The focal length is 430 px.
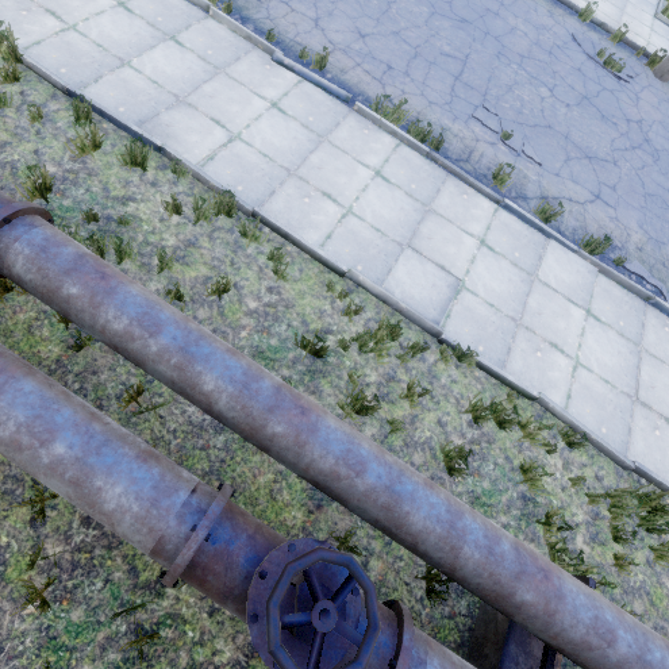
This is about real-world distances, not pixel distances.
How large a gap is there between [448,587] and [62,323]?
15.2 ft

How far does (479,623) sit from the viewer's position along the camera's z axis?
15.1 feet

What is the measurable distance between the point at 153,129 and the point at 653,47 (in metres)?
14.5

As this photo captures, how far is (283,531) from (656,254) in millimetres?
8228

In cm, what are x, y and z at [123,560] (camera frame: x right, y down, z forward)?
(-187, 197, 392)

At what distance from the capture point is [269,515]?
4424 millimetres

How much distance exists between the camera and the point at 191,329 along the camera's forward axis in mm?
3591

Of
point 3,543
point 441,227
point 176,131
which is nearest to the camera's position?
point 3,543

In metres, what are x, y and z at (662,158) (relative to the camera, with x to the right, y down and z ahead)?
(7.37, -3.99, 9.70)

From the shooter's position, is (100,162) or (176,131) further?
(176,131)

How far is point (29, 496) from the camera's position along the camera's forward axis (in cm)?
387

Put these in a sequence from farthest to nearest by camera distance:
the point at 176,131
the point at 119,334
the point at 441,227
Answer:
the point at 441,227 > the point at 176,131 > the point at 119,334

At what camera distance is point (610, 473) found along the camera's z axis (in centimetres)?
589

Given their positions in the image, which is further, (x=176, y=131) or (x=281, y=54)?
(x=281, y=54)

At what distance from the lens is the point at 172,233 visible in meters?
5.26

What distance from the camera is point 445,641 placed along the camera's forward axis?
4509 mm

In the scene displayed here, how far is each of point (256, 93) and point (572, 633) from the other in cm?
758

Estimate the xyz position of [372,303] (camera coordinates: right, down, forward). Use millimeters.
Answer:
(493, -437, 5779)

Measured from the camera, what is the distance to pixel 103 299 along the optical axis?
3430 millimetres

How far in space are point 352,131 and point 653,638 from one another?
7.05 meters

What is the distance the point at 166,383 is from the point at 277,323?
6.21ft

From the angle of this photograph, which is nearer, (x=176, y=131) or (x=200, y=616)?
(x=200, y=616)

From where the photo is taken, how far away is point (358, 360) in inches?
212
